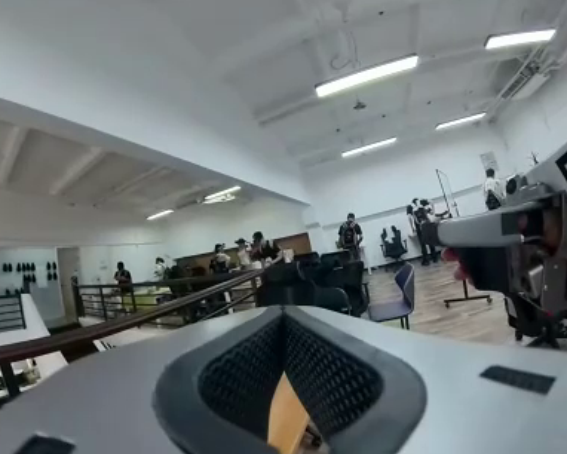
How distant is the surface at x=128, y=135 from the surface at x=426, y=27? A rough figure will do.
approx 3.6 metres
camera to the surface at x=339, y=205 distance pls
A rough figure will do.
Looks like 5.0 metres.
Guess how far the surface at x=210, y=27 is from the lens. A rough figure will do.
1.7 metres from the camera.
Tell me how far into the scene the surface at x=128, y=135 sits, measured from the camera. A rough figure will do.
The depth is 1.2 metres.
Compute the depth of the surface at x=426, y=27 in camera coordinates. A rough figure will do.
Depth: 1.9 metres.
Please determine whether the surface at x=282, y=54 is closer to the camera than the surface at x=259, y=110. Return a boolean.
True
